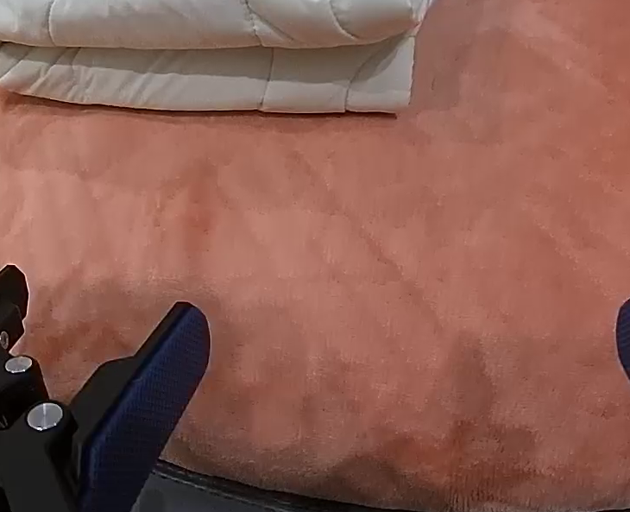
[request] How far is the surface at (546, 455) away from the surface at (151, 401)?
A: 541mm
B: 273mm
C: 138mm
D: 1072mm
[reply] C
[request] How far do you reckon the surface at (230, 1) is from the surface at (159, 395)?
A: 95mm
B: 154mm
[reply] B
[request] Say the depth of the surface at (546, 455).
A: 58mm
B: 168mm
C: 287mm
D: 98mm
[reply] B
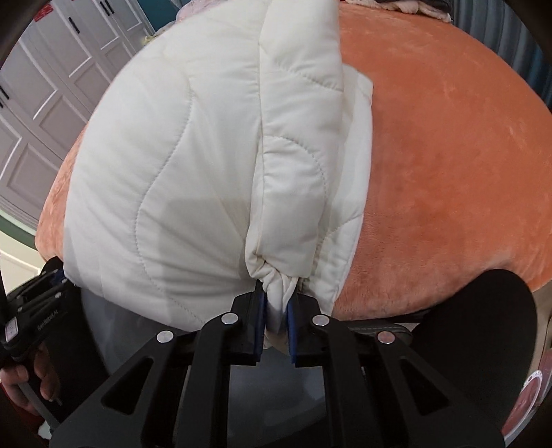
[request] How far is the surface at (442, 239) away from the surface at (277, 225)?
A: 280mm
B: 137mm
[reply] B
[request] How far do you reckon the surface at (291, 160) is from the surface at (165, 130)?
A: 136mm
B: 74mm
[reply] B
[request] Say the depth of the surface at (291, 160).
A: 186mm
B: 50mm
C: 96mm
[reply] C
